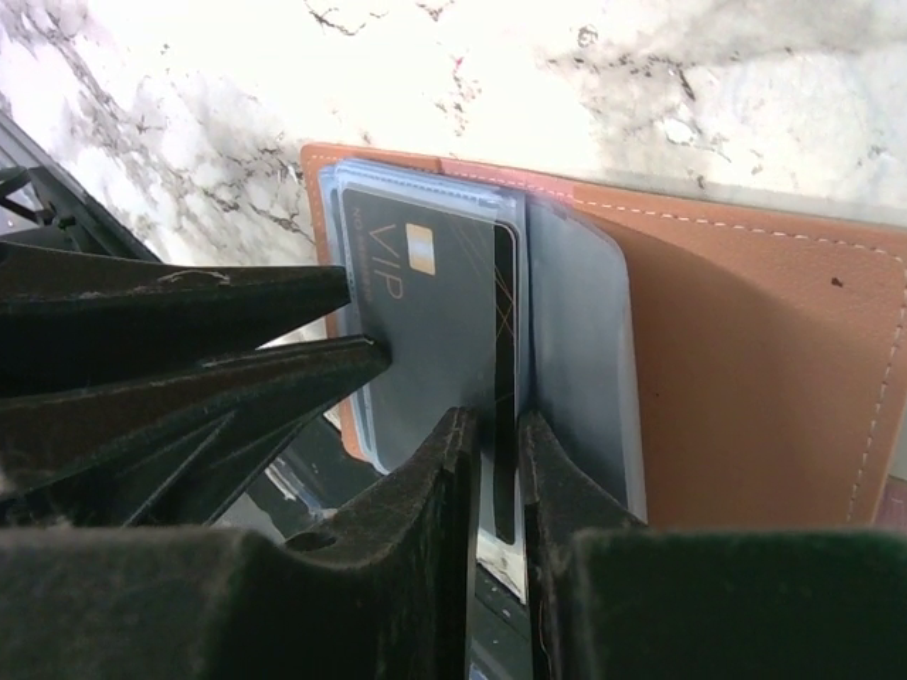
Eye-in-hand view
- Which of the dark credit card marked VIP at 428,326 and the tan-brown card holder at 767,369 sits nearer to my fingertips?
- The dark credit card marked VIP
